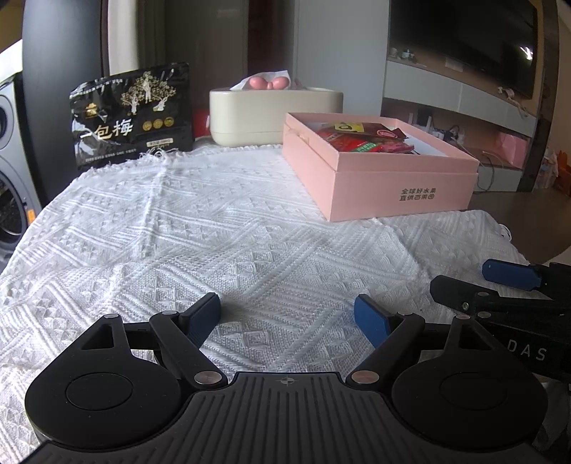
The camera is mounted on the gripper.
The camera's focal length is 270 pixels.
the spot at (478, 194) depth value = 1604 millimetres
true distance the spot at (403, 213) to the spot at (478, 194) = 1889 millimetres
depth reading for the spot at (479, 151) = 1658 millimetres
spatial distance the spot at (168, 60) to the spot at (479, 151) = 2156 millimetres
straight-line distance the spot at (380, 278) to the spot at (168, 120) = 402 millimetres
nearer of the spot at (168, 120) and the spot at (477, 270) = the spot at (477, 270)
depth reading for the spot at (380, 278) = 176 millimetres
